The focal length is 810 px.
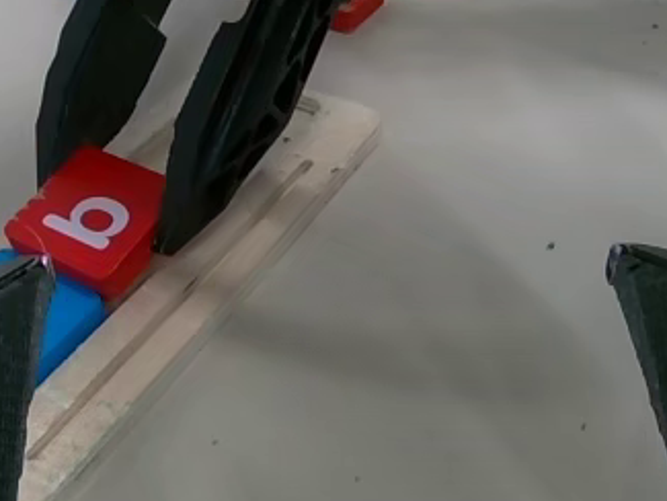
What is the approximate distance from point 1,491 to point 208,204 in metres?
0.102

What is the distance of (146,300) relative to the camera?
0.177 metres

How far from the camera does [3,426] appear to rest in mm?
84

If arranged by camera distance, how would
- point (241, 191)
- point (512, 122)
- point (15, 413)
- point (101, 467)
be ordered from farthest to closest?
point (512, 122) → point (241, 191) → point (101, 467) → point (15, 413)

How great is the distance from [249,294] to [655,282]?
0.336 ft

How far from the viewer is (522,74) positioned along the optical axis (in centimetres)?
26.0

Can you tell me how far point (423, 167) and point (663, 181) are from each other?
2.51 inches

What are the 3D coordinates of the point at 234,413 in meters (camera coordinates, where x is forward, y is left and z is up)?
(0.160, 0.020, -0.032)

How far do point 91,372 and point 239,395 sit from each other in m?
0.031

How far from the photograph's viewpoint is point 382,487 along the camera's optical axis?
5.90 inches

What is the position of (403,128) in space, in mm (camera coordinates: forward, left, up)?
(235, -20, 35)

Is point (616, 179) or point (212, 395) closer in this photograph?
point (212, 395)

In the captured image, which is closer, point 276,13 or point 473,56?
point 276,13

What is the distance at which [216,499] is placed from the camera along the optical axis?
14.6cm

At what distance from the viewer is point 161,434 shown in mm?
155

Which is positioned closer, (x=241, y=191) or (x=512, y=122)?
(x=241, y=191)

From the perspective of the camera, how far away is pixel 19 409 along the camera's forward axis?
9.0 cm

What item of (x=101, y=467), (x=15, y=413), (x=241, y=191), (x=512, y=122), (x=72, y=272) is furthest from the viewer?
(x=512, y=122)

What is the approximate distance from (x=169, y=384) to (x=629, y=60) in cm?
18.9

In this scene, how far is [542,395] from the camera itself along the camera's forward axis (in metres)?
0.167

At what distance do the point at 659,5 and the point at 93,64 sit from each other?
21.2 cm

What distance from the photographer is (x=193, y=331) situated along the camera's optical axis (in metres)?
0.173

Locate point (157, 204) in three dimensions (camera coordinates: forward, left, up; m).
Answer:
(0.181, 0.040, 0.010)
